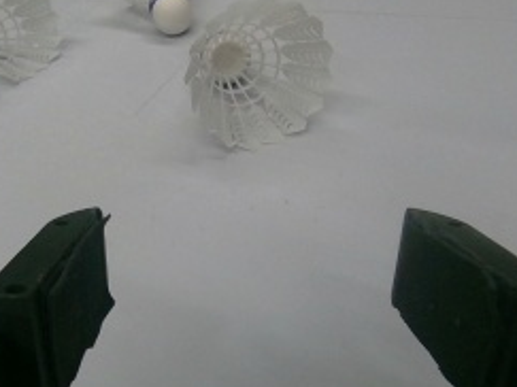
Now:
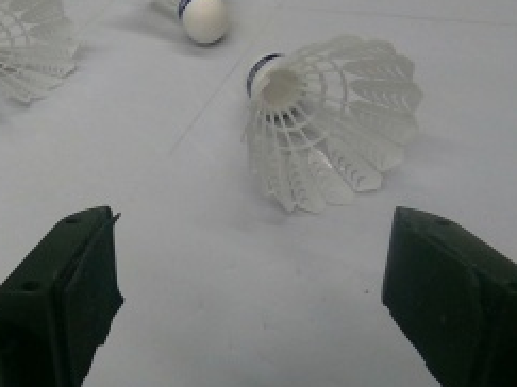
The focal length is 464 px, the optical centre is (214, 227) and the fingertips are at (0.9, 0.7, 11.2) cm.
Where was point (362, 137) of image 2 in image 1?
[292, 93]
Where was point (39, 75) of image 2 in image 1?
[28, 61]
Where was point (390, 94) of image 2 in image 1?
[310, 54]
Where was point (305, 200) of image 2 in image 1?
[243, 141]
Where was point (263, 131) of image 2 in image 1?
[211, 90]
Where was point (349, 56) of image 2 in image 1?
[277, 22]
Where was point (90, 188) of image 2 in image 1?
[66, 141]
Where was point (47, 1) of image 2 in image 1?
out of view
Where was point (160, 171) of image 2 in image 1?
[127, 127]
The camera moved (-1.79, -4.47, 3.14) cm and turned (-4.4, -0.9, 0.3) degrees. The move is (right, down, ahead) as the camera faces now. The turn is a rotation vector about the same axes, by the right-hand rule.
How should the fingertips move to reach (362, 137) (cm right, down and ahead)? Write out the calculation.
Match in image 1: (292, 93)
Lens distortion: small
Without the rotation = (292, 93) rotated by (4.4, 0.9, -0.3) degrees = (301, 53)
Shift in y = 53 - 137 = -84 px
Pixels from centre = 53 - 227 = -174 px
Depth = (focal length * move down - pixels from centre * move ahead) / shift = (464 * (-4.47) - (-174) * 3.14) / (-84) = (-2074.08 - (-546.36)) / (-84) = -1527.72 / (-84) = 18.2 cm
Right of the camera = (x - centre x) * depth / focal length = (362 - 214) * 18.2 / 464 = 5.8 cm
Down from the camera = (y - centre y) * depth / focal length = (137 - 227) * 18.2 / 464 = -3.5 cm
Offset = (right, down, depth) - fingertips = (5.8, -3.5, 18.2) - (0.9, 0.7, 11.2) = (4.9, -4.2, 7.0) cm
Between the fingers? no
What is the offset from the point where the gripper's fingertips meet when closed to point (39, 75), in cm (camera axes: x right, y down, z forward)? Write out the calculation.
Match in image 1: (28, 61)
Lens distortion: small
Without the rotation = (28, 61) rotated by (4.4, 0.9, -0.3) degrees = (30, 22)
Shift in y = 22 - 75 = -53 px
Pixels from centre = 22 - 227 = -205 px
Depth = (focal length * move down - pixels from centre * move ahead) / shift = (464 * (-4.47) - (-205) * 3.14) / (-53) = (-2074.08 - (-643.7)) / (-53) = -1430.38 / (-53) = 27.0 cm
Right of the camera = (x - centre x) * depth / focal length = (39 - 214) * 27.0 / 464 = -10.2 cm
Down from the camera = (y - centre y) * depth / focal length = (75 - 227) * 27.0 / 464 = -8.8 cm
Offset = (right, down, depth) - fingertips = (-10.2, -8.8, 27.0) - (0.9, 0.7, 11.2) = (-11.1, -9.5, 15.8) cm
Between the fingers? no
